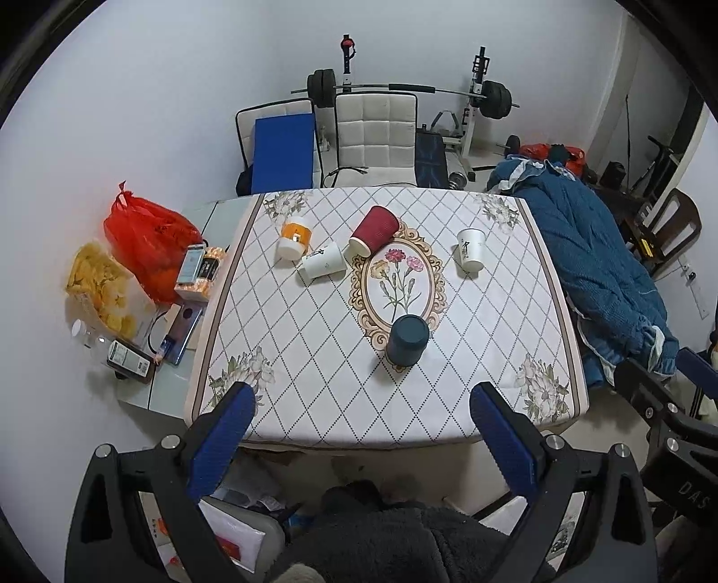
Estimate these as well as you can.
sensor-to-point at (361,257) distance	0.649 m
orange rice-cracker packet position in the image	not in view
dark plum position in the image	no dark plum in view
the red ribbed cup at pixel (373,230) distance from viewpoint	0.609 m
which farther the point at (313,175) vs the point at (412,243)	the point at (313,175)
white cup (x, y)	(323,261)
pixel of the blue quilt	(597,268)
